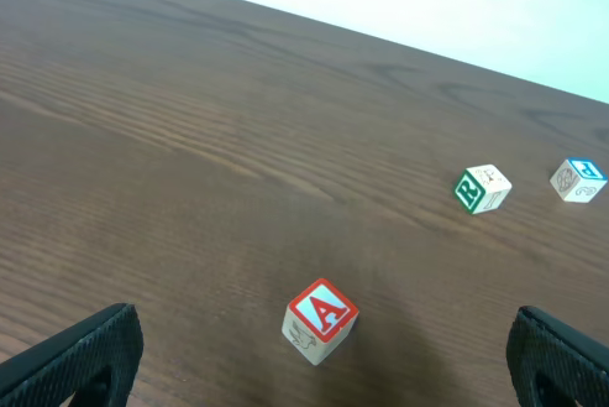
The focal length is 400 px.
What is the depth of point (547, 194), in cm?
38.5
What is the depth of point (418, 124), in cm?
43.1
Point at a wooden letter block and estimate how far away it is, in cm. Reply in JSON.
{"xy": [578, 179], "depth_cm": 36.4}
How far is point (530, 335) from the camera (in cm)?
8.6
